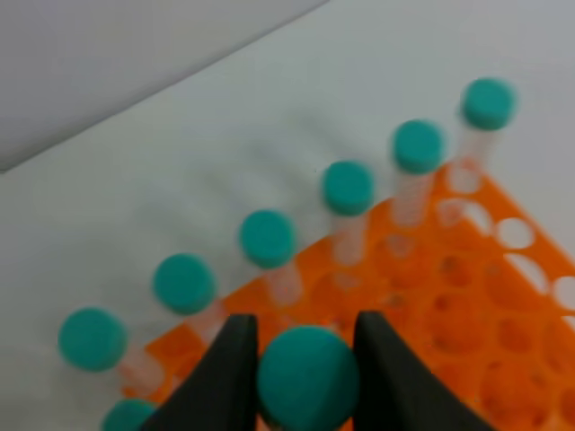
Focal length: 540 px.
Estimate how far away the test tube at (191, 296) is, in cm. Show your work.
Real span ≈ 1.8 cm
Edge pixels: (176, 313), (212, 275)
Apparent span = sqrt((212 - 176)^2 + (313 - 275)^2) = 52 px
Depth = focal length * real span / apparent span = 540 * 1.8 / 52 = 18.7 cm
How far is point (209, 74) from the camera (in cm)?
40.6
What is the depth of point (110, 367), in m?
0.18
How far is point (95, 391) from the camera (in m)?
0.29
